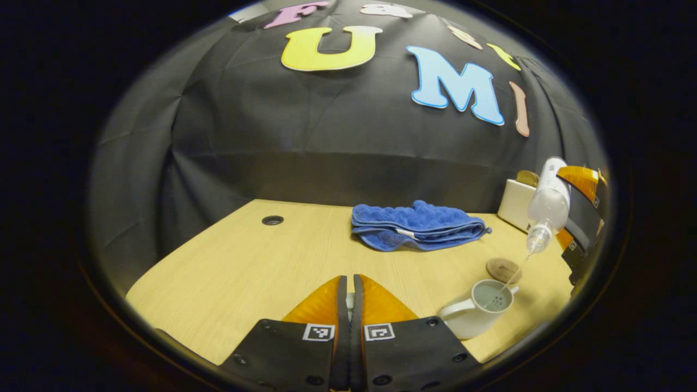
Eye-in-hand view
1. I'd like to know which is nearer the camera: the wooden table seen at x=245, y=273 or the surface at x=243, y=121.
The closer one is the wooden table seen at x=245, y=273.
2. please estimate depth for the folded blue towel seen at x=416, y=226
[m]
That's 0.38 m.
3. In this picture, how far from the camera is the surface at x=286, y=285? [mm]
I'd estimate 216 mm.
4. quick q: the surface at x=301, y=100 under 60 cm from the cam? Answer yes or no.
yes
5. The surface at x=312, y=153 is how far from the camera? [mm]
492 mm.
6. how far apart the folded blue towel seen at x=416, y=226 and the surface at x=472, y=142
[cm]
Somewhere around 38 cm.
